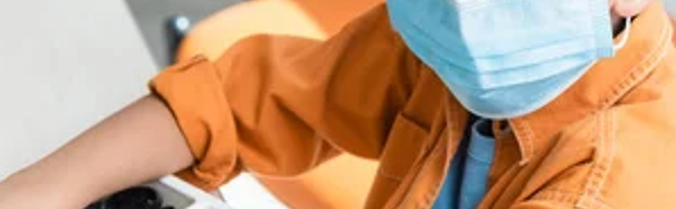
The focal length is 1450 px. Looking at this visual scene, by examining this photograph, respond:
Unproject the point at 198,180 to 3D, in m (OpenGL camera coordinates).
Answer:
(-0.11, -0.06, -1.10)

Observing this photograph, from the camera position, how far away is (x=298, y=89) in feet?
3.58

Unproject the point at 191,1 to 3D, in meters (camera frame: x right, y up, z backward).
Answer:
(-0.29, 0.20, -2.82)

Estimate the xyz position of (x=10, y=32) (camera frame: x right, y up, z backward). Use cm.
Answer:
(-28, 6, -123)

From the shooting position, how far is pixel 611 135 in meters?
0.88

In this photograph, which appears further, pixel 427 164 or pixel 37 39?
pixel 37 39

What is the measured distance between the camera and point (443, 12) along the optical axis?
3.04 feet

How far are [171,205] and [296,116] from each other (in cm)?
16

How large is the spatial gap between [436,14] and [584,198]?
16 cm

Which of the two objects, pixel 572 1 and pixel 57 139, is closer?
pixel 572 1

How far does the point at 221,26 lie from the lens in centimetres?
166

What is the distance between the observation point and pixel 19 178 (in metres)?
1.00

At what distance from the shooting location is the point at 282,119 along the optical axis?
1.11 metres

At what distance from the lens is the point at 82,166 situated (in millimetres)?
1012

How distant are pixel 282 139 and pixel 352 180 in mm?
304

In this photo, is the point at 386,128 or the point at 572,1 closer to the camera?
the point at 572,1

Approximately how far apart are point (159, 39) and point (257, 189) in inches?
56.0

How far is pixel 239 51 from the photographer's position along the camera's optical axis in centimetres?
111

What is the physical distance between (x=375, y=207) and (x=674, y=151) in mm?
288

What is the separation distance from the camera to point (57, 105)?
3.78 feet

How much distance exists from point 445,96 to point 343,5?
726 mm
